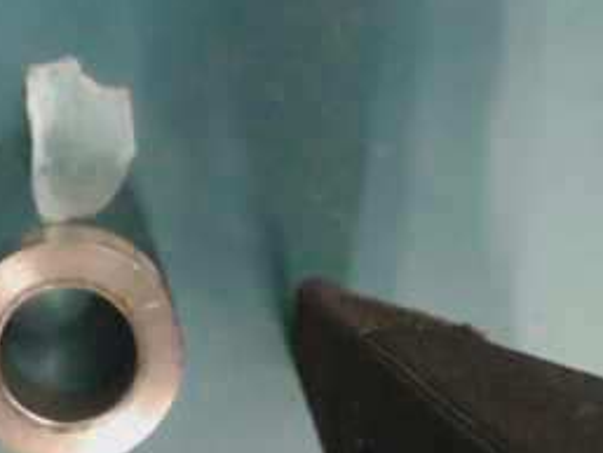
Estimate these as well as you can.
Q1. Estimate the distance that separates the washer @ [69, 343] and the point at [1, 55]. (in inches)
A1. 1.3 in

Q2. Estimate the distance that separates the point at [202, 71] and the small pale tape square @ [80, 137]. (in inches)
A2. 0.6 in

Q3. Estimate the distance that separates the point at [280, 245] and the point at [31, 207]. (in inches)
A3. 1.1 in

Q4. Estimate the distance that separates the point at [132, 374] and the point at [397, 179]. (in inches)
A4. 1.5 in

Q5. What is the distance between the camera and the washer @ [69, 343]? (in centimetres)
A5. 17.1 cm

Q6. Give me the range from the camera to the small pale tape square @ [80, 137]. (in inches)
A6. 6.5 in

